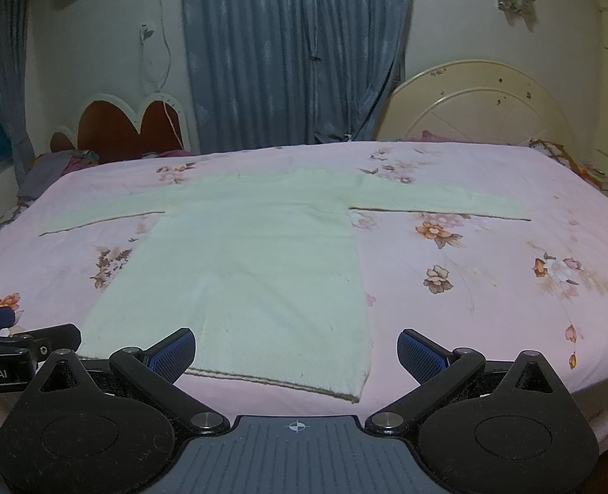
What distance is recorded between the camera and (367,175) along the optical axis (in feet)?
2.22

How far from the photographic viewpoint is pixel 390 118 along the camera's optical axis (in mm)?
1824

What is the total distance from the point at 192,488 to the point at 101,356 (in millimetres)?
348

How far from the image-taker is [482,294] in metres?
0.35

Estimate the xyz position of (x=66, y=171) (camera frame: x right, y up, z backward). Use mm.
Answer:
(-1656, 545, -1629)

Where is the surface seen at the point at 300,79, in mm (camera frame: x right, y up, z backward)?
(-15, 1037, -1708)

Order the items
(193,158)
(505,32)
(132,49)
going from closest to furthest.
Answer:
(193,158) → (505,32) → (132,49)

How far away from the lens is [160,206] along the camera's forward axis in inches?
24.88

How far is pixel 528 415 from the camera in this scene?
47mm

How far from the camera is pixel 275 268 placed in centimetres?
42.4

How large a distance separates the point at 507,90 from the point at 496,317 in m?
2.12

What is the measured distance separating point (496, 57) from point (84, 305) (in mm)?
2442

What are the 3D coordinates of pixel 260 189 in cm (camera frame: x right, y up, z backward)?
(-9.5, 12.7, -66.5)

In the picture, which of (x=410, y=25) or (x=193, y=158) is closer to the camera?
(x=193, y=158)

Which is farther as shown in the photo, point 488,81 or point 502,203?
point 488,81

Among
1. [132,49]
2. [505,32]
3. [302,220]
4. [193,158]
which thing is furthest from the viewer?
[132,49]

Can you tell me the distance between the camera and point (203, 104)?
181.3cm

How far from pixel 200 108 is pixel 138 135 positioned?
0.55m

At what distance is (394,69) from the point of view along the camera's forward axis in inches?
64.53

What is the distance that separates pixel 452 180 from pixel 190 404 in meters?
0.74

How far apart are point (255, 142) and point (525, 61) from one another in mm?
2073

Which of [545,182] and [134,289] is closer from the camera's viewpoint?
[134,289]

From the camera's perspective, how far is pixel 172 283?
15.97 inches
